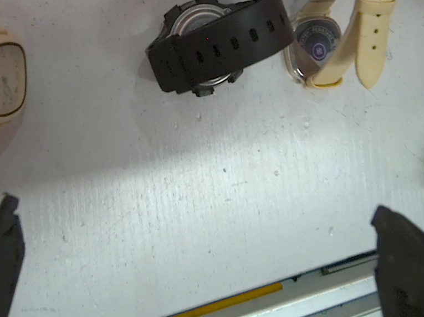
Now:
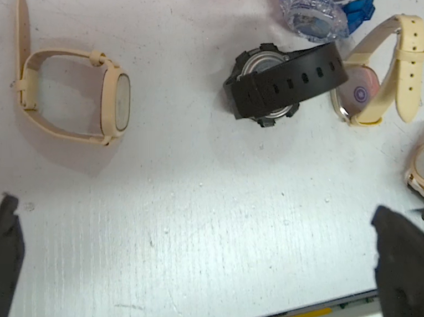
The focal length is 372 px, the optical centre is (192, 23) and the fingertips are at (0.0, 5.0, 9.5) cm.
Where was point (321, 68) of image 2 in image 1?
[256, 29]
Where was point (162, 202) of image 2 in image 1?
[76, 190]
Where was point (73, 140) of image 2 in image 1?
out of view
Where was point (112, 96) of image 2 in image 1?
out of view
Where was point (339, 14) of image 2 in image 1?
out of view
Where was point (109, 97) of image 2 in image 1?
out of view
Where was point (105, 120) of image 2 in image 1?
out of view
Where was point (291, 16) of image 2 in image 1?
out of view
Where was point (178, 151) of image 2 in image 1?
[95, 130]
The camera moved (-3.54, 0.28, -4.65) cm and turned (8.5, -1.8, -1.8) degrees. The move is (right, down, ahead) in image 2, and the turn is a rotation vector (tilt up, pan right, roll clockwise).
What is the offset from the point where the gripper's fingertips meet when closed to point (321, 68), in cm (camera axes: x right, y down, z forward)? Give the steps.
Same point in image 1: (256, 29)
Lens distortion: small
With the camera's turn undone = (256, 29) rotated by (-8.5, 1.8, 1.8) degrees = (268, 87)
Shift in x = 268 − 321 = -53 px
Pixels from centre = 268 − 192 = 76 px
Depth = (focal length × move right − pixels from centre × move ahead) / shift = (372 × (-3.54) − 76 × (-4.65)) / (-53) = (-1316.88 − (-353.4)) / (-53) = -963.48 / (-53) = 18.2 cm
Right of the camera ≈ 6.3 cm
Down from the camera ≈ 2.0 cm
From the fingertips = (right, down, depth) − fingertips = (6.3, 2.0, 18.2) − (0.0, 5.0, 9.5) = (6.3, -3.0, 8.7) cm
Between the fingers? no
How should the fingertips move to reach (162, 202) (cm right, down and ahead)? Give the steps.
Same point in image 1: (76, 190)
Lens distortion: small
With the camera's turn undone = (76, 190) rotated by (-8.5, 1.8, 1.8) degrees = (73, 255)
Shift in x = 73 − 162 = -89 px
Pixels from centre = 73 − 192 = -119 px
Depth = (focal length × move right − pixels from centre × move ahead) / shift = (372 × (-3.54) − (-119) × (-4.65)) / (-89) = (-1316.88 − 553.35) / (-89) = -1870.23 / (-89) = 21.0 cm
Right of the camera ≈ -1.7 cm
Down from the camera ≈ 9.5 cm
From the fingertips = (right, down, depth) − fingertips = (-1.7, 9.5, 21.0) − (0.0, 5.0, 9.5) = (-1.7, 4.5, 11.5) cm
Between the fingers? no
